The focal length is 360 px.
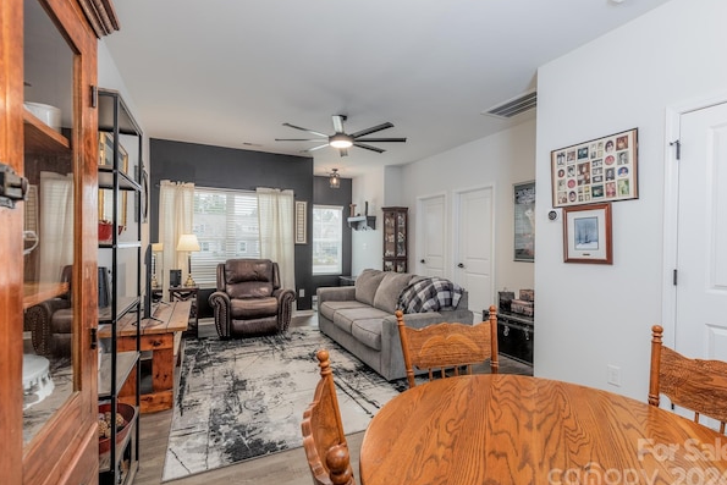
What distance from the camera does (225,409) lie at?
2.73 m

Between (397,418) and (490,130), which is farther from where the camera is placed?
(490,130)

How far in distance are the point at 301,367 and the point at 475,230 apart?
3101 mm

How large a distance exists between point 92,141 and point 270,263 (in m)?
4.41

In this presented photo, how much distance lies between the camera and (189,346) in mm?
4410

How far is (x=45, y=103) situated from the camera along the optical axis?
36.3 inches

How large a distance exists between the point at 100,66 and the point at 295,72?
54.9 inches

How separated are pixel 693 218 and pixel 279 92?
3344 millimetres

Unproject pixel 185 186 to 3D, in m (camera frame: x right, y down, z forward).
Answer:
(-2.65, -0.83, 5.50)

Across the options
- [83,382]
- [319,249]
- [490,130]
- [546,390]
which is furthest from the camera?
[319,249]

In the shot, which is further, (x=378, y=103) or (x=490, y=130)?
(x=490, y=130)

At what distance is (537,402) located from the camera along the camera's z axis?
1199 mm

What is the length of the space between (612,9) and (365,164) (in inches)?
188

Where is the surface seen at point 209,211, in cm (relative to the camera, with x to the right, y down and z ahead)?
(-243, -48, 582)

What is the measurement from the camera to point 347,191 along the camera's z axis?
8.18 meters

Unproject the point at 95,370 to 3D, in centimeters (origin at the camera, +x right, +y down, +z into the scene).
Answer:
(-84, 40, 116)

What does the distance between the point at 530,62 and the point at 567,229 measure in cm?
135

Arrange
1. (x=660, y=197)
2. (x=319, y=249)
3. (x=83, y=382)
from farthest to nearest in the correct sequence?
(x=319, y=249)
(x=660, y=197)
(x=83, y=382)

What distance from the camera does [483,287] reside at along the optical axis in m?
5.03

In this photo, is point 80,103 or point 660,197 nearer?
point 80,103

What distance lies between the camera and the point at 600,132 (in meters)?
2.50

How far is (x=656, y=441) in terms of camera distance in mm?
949

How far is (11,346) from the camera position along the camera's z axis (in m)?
0.68
